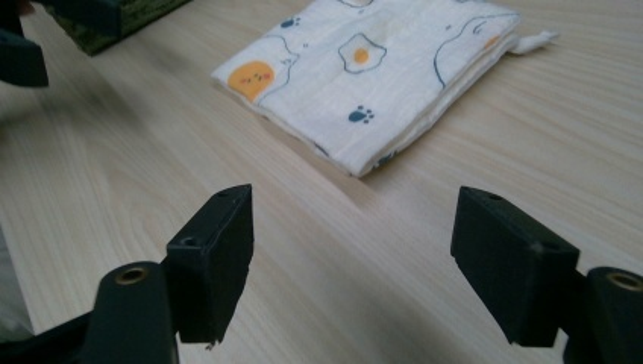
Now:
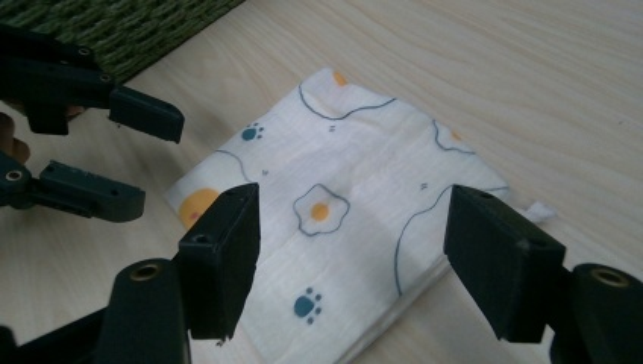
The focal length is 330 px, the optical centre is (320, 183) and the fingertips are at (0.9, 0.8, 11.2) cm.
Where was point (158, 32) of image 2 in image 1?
out of view
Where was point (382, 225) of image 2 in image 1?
[418, 54]
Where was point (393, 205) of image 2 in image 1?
[424, 43]
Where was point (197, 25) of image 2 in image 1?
out of view
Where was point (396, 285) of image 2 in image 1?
[439, 80]
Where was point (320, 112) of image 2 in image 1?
[350, 3]
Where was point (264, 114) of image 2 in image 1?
[299, 13]
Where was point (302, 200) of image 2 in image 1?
[345, 47]
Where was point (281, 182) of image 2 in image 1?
[322, 46]
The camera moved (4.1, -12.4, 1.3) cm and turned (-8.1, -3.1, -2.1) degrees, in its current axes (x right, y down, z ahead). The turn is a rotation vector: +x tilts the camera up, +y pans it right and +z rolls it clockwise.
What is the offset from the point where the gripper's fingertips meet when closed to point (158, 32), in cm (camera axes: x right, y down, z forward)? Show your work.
Same point in image 1: out of view, so can't triangulate
Depth ≈ 27.7 cm
Right of the camera ≈ -13.7 cm
Down from the camera ≈ -12.8 cm
Offset = (right, down, depth) − fingertips = (-13.7, -12.8, 27.7) − (0.9, 0.8, 11.2) = (-14.6, -13.6, 16.5) cm
Between the fingers? no
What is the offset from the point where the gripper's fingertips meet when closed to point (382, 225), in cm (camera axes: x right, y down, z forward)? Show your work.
Same point in image 1: (418, 54)
Lens distortion: small
With the camera's turn undone = (418, 54) rotated by (8.1, 3.1, 2.1) degrees = (451, -2)
Parallax in y = -2 − 225 = -227 px
Pixels from centre = -2 − 183 = -185 px
Depth = (focal length × move down − pixels from centre × move ahead) ÷ parallax = (330 × (-12.4) − (-185) × 1.3) ÷ (-227) = (-4092 − (-240.5)) ÷ (-227) = -3851.5 ÷ (-227) = 17.0 cm
Right of the camera = (x − centre x) × depth ÷ focal length = (382 − 320) × 17.0 ÷ 330 = 3.2 cm
Down from the camera = (y − centre y) × depth ÷ focal length = (225 − 183) × 17.0 ÷ 330 = 2.2 cm
Offset = (right, down, depth) − fingertips = (3.2, 2.2, 17.0) − (0.9, 0.8, 11.2) = (2.3, 1.4, 5.8) cm
Between the fingers? no
